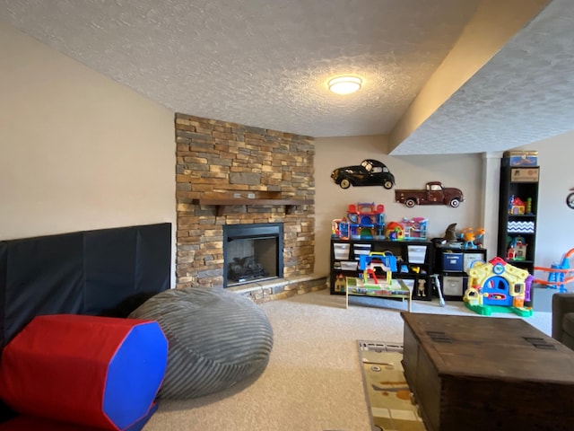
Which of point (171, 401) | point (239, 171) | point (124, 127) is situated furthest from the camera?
point (239, 171)

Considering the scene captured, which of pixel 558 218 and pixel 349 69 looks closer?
pixel 349 69

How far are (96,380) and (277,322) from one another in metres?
1.89

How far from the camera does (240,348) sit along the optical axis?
1.94 meters

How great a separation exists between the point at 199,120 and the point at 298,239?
197 cm

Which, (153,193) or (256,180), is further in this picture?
(256,180)

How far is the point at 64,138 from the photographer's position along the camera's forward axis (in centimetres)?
193

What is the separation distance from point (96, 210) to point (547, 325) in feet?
14.3

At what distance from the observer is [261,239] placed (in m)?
3.97

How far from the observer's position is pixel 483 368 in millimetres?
1423

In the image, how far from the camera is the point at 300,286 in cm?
395

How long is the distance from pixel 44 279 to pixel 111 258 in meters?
0.49

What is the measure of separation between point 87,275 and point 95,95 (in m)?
1.30

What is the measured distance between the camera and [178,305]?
205cm

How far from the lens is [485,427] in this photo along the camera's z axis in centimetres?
141

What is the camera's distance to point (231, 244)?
3746mm

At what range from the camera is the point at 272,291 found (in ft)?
12.1

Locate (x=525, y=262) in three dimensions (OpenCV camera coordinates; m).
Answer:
(2.95, 0.58, 3.61)

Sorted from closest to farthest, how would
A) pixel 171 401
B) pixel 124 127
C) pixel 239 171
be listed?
pixel 171 401 → pixel 124 127 → pixel 239 171

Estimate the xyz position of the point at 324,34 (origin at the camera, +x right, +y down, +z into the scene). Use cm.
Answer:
(21, -100, 162)

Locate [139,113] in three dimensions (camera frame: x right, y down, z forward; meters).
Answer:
(-1.31, -0.90, 2.59)

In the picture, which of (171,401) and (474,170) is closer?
(171,401)

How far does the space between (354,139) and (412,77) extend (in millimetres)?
1970
